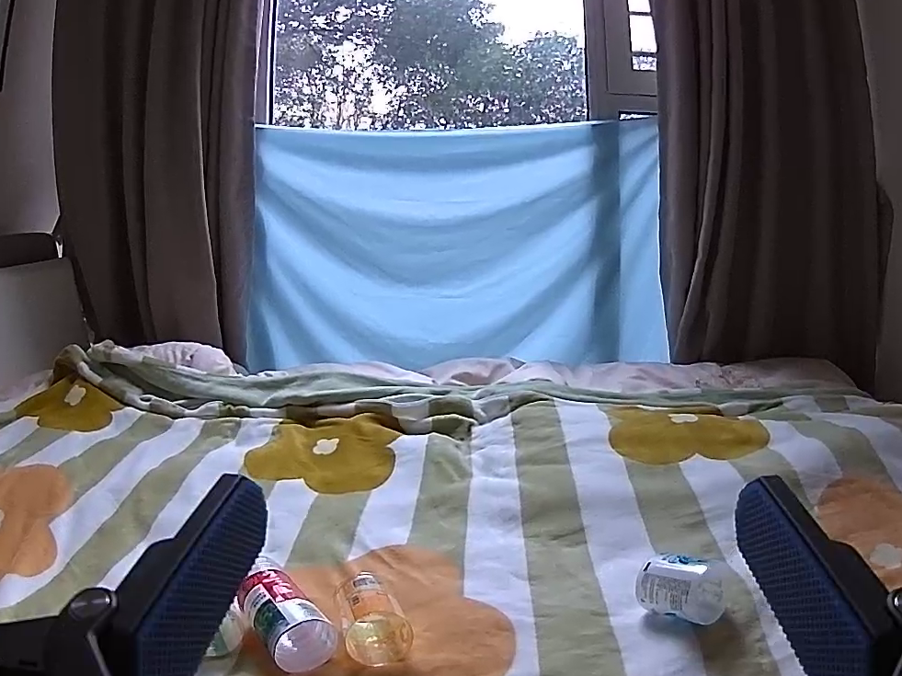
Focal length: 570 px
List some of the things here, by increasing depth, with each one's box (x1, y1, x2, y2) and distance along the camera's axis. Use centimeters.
1. clear plastic bottle: [238, 558, 338, 674], 40.4 cm
2. clear plastic bottle: [635, 554, 725, 625], 43.4 cm
3. yellow liquid bottle: [337, 571, 414, 667], 46.6 cm
4. light blue cloth: [248, 118, 668, 369], 138.3 cm

